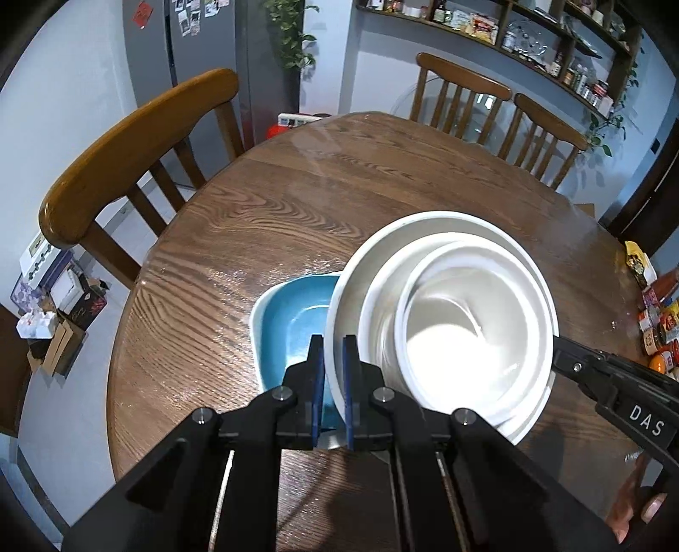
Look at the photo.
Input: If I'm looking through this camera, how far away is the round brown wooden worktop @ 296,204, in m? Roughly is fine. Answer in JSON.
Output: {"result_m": 0.33}
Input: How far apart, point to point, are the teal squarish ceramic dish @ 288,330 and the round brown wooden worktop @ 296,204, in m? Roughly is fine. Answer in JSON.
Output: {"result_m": 0.18}
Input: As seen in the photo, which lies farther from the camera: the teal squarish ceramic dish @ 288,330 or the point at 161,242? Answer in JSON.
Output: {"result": "point at 161,242"}
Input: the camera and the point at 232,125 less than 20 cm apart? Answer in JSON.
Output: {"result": false}
